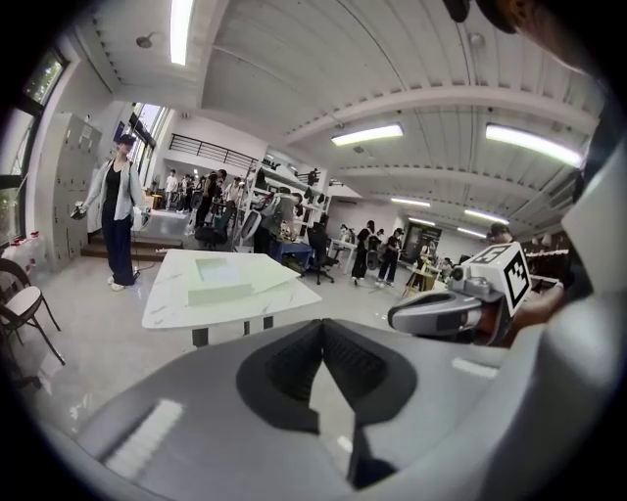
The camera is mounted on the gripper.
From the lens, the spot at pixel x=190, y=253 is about 0.76 m away.
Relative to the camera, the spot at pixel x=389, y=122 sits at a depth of 1.69 m.
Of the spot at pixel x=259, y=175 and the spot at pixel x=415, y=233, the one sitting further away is the spot at pixel x=415, y=233.
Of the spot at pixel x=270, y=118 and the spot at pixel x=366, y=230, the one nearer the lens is the spot at pixel x=270, y=118.
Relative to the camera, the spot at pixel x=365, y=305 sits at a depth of 2.37 m.
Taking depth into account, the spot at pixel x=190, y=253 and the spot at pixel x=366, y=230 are 3.25 m apart.
